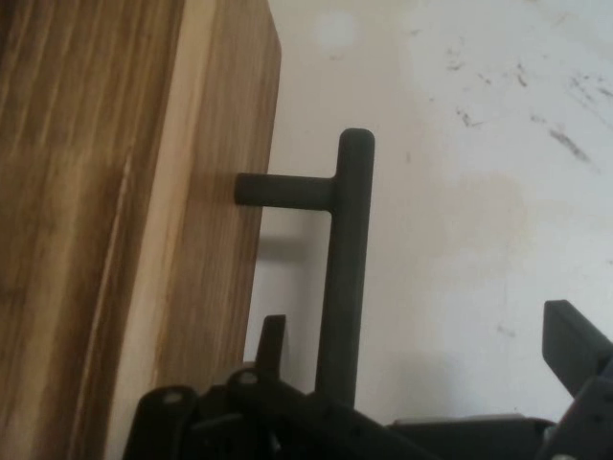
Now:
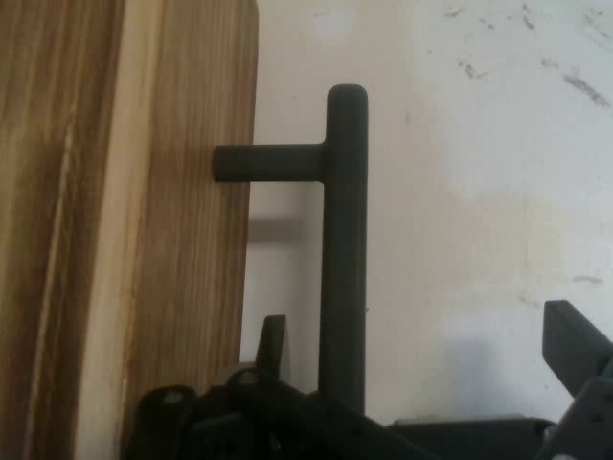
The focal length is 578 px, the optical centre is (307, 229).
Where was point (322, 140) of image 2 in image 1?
[332, 175]
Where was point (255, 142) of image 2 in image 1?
[270, 170]
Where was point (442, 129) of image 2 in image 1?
[439, 170]
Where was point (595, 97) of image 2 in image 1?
[576, 152]
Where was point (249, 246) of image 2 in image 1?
[258, 262]
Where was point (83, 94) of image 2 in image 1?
[140, 129]
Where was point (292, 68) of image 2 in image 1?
[307, 104]
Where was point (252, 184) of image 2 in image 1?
[264, 208]
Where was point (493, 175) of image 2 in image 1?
[481, 215]
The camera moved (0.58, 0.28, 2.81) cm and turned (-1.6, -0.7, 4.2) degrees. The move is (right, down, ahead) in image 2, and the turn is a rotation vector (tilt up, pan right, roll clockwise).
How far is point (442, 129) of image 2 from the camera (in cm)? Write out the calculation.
Same point in image 1: (439, 170)
Lens distortion: small
Without the rotation = (439, 170) rotated by (1.6, 0.7, -4.2) degrees = (442, 144)
Disparity in y = 144 − 129 = 15 px
Pixels from centre = 144 − 229 = -85 px
Depth = (focal length × move down − pixels from centre × move ahead) / disparity = (578 × 0.28 − (-85) × 2.81) / 15 = (161.84 − (-238.85)) / 15 = 400.69 / 15 = 26.7 cm
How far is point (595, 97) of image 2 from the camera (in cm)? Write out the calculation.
Same point in image 1: (576, 152)
Lens distortion: small
Without the rotation = (576, 152) rotated by (1.6, 0.7, -4.2) degrees = (579, 115)
Disparity in y = 115 − 97 = 18 px
Pixels from centre = 115 − 229 = -114 px
Depth = (focal length × move down − pixels from centre × move ahead) / disparity = (578 × 0.28 − (-114) × 2.81) / 18 = (161.84 − (-320.34)) / 18 = 482.18 / 18 = 26.8 cm
